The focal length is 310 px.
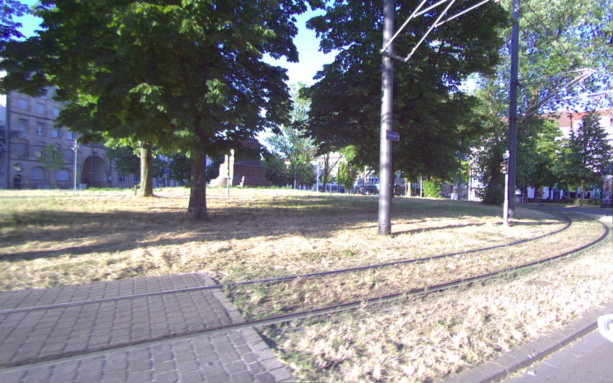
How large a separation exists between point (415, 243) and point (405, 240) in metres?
0.26

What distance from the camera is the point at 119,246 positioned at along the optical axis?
244 inches

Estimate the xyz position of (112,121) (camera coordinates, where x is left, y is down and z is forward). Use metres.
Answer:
(5.34, -1.90, 8.55)

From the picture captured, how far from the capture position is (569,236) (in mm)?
11128

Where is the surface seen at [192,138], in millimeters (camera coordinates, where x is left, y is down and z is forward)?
(2887, -1334, 7813)

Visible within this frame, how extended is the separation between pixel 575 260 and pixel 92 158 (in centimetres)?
8932

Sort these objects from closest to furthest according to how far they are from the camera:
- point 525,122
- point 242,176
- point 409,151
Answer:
point 409,151
point 525,122
point 242,176

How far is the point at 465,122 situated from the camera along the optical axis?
1315 cm

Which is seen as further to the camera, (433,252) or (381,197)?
(381,197)

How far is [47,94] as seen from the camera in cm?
838

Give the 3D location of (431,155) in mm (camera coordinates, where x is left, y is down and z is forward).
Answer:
(-6185, -1868, 15845)

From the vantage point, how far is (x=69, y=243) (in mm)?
6329

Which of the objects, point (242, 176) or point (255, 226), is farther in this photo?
point (242, 176)

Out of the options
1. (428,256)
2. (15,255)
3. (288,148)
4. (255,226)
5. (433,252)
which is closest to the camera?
(15,255)

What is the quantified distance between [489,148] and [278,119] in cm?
2180

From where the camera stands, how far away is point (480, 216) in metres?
14.6

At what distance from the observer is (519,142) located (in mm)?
24499

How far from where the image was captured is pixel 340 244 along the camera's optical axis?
7.60 metres

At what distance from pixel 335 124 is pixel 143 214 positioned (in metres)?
7.20

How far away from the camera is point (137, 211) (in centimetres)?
1088

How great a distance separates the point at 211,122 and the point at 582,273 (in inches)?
341

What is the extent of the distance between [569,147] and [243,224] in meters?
51.6

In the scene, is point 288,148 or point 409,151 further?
point 288,148
